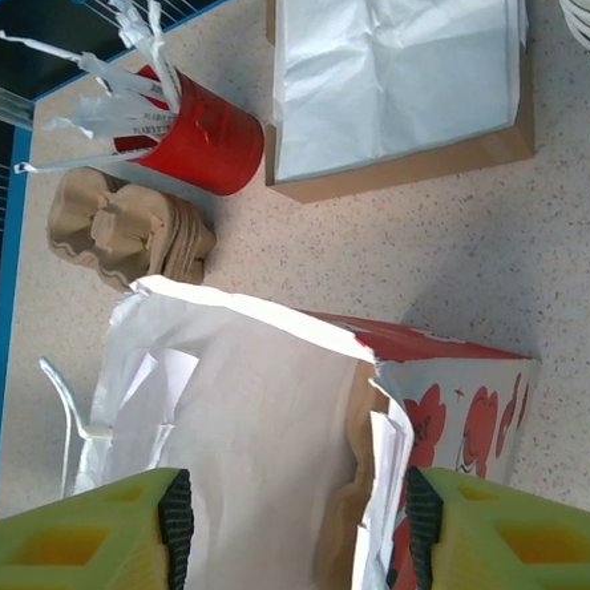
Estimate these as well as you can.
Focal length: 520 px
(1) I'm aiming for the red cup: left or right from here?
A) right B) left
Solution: B) left
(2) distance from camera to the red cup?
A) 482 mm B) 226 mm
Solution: A) 482 mm
